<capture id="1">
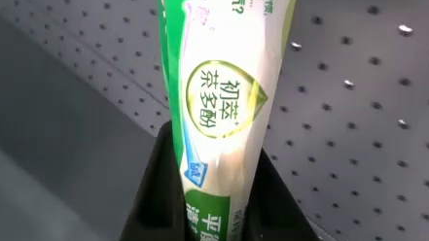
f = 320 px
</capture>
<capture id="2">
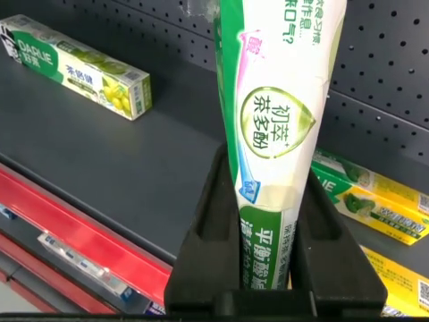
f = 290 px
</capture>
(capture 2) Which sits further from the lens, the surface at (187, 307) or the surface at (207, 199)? The more distant is the surface at (207, 199).
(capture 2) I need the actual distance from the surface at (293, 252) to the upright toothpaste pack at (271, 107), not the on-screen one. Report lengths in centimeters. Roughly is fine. About 5 cm apart.
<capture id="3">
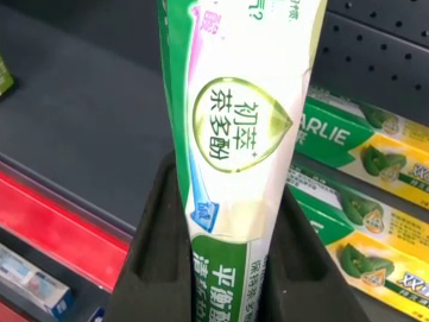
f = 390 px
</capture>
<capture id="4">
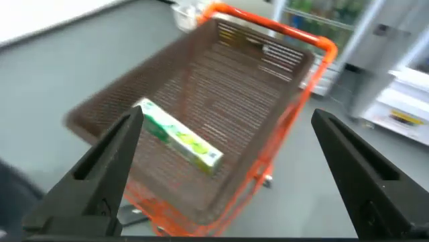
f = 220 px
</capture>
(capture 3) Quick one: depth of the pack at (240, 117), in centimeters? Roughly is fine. The depth is 6 cm.
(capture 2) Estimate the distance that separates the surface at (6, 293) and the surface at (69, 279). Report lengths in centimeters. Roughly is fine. It comes to 64 cm.
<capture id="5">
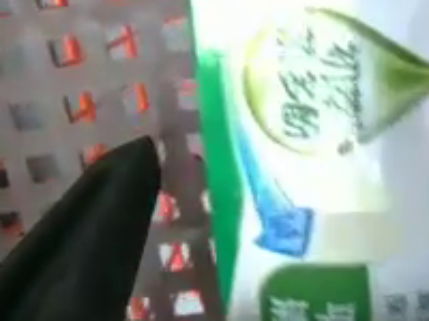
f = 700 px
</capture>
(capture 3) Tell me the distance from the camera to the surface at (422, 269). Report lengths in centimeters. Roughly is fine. 22 cm.
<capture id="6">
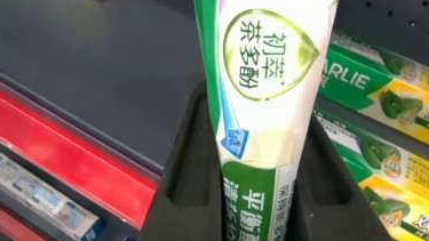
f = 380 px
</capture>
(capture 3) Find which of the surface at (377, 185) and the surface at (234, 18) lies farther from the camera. The surface at (377, 185) is further.
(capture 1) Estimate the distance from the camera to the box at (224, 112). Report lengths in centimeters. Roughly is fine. 7 cm.
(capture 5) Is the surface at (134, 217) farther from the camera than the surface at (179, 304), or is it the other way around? That's the surface at (179, 304).
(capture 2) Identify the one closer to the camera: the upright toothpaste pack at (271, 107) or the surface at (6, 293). The upright toothpaste pack at (271, 107) is the nearer one.
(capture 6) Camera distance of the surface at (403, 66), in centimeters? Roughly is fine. The surface at (403, 66) sits about 29 cm away.
